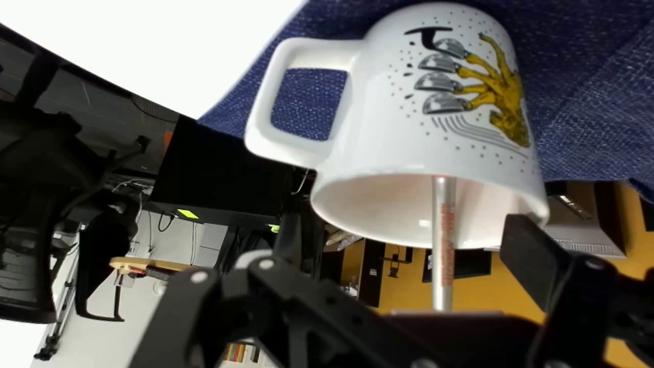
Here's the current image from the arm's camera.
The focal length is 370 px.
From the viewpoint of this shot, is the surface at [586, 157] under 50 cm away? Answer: yes
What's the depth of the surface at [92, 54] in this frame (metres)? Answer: 0.225 m
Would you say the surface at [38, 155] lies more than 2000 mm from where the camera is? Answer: no
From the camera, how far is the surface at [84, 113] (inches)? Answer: 76.3 in
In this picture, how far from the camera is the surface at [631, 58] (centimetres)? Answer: 14.8 cm
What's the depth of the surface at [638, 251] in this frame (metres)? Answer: 1.269 m
